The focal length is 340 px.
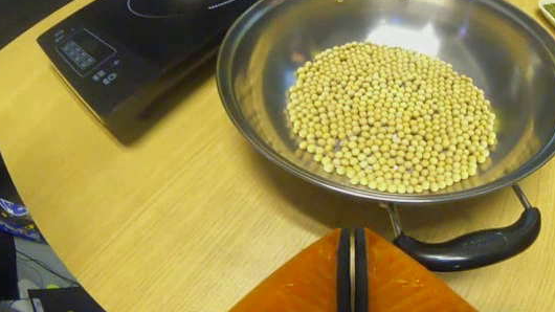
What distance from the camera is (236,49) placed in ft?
0.789

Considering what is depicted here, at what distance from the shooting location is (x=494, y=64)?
24.2 centimetres

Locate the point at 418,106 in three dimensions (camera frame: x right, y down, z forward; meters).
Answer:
(0.114, -0.044, 0.253)

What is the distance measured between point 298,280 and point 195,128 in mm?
202

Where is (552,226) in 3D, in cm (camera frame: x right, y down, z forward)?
(19.2, 7.2, 18.1)

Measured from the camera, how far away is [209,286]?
0.675 ft

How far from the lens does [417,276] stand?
0.354 ft

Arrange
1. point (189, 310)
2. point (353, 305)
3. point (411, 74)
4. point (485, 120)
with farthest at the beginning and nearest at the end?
point (411, 74), point (485, 120), point (189, 310), point (353, 305)

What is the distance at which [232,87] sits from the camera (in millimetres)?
218

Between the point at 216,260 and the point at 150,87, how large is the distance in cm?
16.0

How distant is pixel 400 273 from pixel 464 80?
0.230 m

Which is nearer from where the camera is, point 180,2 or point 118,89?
point 118,89

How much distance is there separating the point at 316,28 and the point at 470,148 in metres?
0.186

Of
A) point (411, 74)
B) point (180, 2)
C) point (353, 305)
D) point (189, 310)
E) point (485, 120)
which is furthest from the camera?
point (180, 2)

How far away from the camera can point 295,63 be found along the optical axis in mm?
288

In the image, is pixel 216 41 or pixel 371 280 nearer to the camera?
pixel 371 280

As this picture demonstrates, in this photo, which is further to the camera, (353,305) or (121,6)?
(121,6)

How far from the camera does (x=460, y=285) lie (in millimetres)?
178

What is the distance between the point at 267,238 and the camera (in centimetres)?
22.1

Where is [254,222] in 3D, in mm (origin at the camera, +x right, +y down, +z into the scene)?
(-17, 52, 229)

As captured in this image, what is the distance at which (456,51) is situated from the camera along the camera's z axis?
270mm

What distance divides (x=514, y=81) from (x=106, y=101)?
1.130 feet

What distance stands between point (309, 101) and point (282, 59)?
5.1cm
